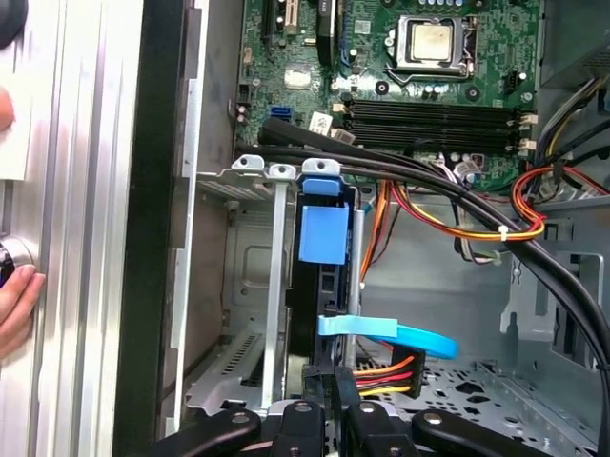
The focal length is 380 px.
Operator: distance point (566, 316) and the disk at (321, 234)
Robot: Approx. 9.7 in.
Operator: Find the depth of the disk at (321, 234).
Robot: Approx. 6.8 in.
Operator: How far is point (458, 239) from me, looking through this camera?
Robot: Approx. 10.3 in.
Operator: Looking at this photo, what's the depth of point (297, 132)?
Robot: Approx. 9.8 in.
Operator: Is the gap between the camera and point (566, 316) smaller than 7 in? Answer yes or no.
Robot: No.
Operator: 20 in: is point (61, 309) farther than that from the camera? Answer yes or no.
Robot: No.
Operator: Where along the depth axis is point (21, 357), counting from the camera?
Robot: Approx. 13.5 in.
